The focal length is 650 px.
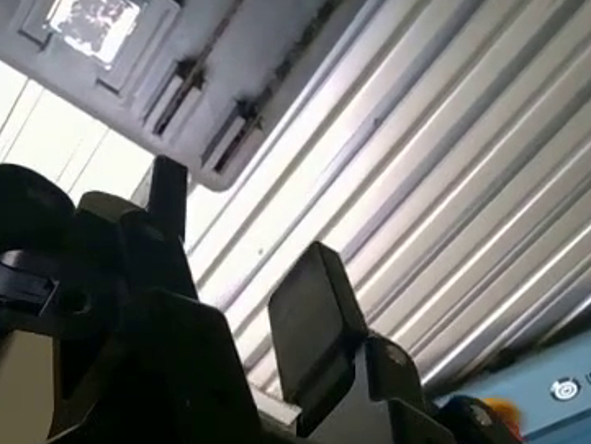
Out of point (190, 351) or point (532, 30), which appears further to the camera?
point (532, 30)

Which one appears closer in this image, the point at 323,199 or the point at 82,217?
the point at 82,217

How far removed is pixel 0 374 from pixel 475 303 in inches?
15.76

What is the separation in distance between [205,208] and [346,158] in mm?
83

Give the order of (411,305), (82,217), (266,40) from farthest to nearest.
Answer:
(411,305) > (266,40) > (82,217)

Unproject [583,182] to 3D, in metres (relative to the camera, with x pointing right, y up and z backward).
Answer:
(0.158, 0.021, -0.380)

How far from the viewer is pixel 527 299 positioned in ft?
1.35

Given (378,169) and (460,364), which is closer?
(378,169)

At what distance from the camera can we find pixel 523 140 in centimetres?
36.5

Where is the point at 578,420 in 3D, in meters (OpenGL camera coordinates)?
(0.173, -0.123, -0.415)

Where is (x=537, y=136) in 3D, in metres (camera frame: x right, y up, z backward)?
(0.128, 0.045, -0.365)

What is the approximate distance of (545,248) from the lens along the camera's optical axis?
1.299 feet

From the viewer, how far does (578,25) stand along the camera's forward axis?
0.34 m

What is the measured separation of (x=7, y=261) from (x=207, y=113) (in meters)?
0.25

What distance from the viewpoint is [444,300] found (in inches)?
15.95

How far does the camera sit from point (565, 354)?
1.294ft

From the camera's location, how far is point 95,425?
0.08 metres

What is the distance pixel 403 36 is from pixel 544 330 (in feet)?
0.68

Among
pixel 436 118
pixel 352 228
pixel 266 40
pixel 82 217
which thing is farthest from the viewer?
pixel 352 228

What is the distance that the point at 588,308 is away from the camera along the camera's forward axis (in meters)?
0.42

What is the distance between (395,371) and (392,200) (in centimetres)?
26.2

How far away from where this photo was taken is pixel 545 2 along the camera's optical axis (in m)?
0.34

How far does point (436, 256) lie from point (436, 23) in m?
0.13
